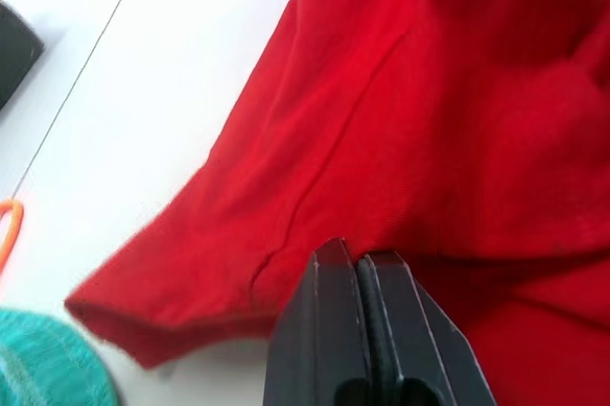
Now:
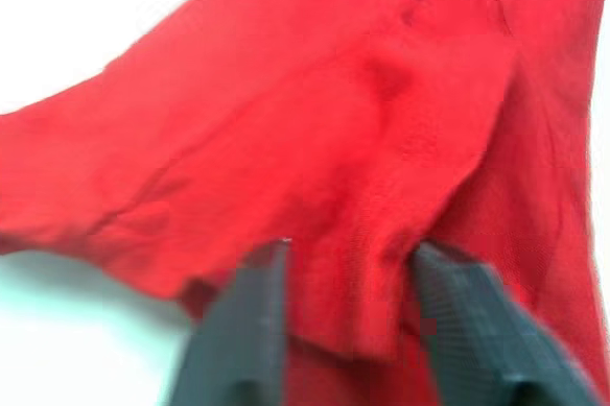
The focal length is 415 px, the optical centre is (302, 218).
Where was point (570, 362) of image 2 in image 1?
on the gripper
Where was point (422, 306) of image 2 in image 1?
on the gripper
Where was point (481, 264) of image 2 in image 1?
on the gripper
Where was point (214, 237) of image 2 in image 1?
hidden
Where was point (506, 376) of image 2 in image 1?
on the gripper
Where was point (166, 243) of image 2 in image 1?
hidden
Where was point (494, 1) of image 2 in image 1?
out of view
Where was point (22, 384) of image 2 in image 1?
out of view
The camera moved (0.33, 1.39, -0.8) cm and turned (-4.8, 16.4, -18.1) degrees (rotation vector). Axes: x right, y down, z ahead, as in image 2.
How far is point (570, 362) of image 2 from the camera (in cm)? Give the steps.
Same point in image 1: it moves with the camera, so can't triangulate
Depth ≈ 6.0 cm
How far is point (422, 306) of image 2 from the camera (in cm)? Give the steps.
Same point in image 1: it moves with the camera, so can't triangulate
Depth ≈ 7.9 cm
